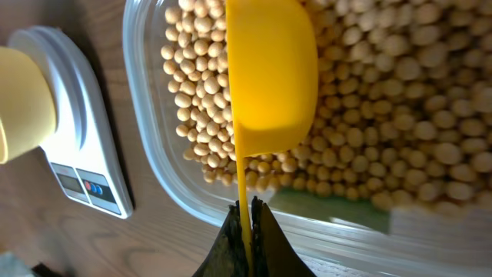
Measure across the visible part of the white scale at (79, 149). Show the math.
Physical size ≈ 21.7 cm
Opposite edges: (40, 26), (100, 210)
Apparent size = √((100 − 40)² + (210 − 26)²) = 194 px
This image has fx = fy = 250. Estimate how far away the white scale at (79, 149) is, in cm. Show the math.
Depth = focal length × physical size / apparent size = 250 × 21.7 / 194 = 28.0 cm
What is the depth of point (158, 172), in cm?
13.0
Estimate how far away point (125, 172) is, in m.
0.287
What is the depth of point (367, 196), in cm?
9.7
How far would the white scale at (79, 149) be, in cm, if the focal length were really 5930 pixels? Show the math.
Depth = focal length × physical size / apparent size = 5930 × 21.7 / 194 = 663.3 cm
